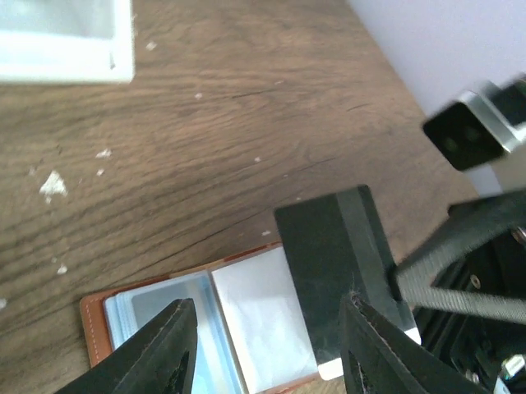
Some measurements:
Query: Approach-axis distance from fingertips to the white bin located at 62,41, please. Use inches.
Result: About 6.5 in.
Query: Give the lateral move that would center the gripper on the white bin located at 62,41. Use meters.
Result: 0.136 m left, roughly.
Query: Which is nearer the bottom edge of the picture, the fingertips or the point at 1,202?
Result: The fingertips are closer to the bottom edge than the point at 1,202.
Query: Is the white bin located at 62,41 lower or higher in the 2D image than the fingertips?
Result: The white bin located at 62,41 is higher in the 2D image.
